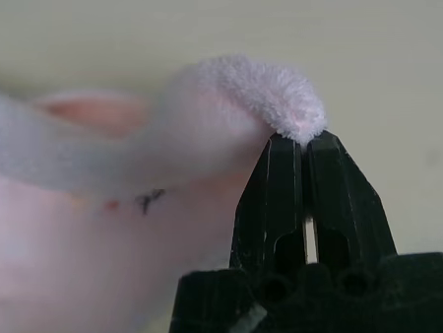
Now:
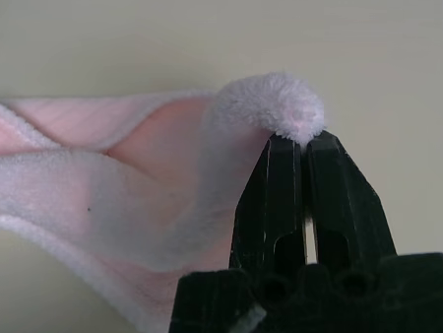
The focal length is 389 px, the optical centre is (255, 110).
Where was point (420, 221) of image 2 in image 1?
[399, 184]
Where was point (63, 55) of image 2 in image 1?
[9, 40]
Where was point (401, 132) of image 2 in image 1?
[375, 95]
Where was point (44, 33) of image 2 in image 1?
out of view
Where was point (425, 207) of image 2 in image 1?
[404, 169]
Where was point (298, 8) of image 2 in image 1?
out of view
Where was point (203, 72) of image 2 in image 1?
[164, 48]
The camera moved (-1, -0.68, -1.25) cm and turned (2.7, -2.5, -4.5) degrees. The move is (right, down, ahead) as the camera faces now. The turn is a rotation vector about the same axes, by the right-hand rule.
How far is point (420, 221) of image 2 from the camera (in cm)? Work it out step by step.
Same point in image 1: (399, 184)
Lens distortion: small
Without the rotation = (399, 184) rotated by (-2.7, 2.5, 4.5) degrees = (413, 217)
Disparity in x = 413 − 420 = -7 px, too small to triangulate
Depth ≈ 26.4 cm
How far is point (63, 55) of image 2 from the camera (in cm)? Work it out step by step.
Same point in image 1: (9, 40)
Lens distortion: small
Without the rotation = (9, 40) rotated by (-2.7, 2.5, 4.5) degrees = (39, 43)
Disparity in x = 39 − 63 = -24 px
Pixels from centre = 39 − 255 = -216 px
Depth = (focal length × move right − pixels from centre × move ahead) / disparity = (389 × (-1) − (-216) × (-1.25)) / (-24) = (-389 − 270) / (-24) = -659 / (-24) = 27.5 cm
